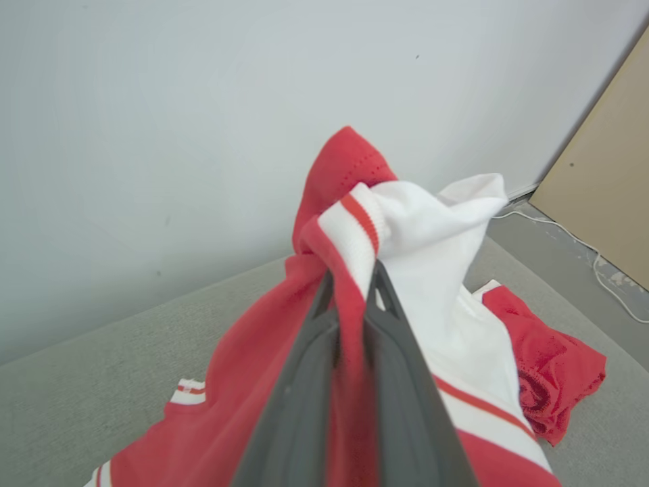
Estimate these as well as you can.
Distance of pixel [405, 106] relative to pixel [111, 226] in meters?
0.462 meters
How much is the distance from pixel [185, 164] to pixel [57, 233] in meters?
0.151 meters
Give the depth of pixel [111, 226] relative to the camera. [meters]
0.400 meters
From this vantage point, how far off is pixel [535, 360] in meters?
0.324 meters
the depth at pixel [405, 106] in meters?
0.543 meters
